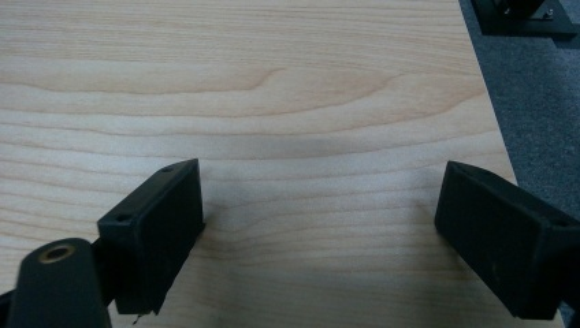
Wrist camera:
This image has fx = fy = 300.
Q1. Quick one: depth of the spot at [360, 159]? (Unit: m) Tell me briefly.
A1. 0.114 m.

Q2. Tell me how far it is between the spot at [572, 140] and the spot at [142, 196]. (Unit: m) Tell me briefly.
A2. ~1.067 m

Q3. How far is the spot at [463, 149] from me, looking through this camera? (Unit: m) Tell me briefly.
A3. Depth: 0.116 m.

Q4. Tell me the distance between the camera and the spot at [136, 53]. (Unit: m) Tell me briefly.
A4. I'd say 0.140 m.

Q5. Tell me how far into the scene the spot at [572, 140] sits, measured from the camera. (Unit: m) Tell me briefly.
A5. Somewhere near 0.786 m.

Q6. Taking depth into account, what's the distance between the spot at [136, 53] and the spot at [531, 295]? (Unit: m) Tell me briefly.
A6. About 0.167 m apart.

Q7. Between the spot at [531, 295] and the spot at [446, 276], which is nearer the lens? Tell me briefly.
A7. The spot at [531, 295].

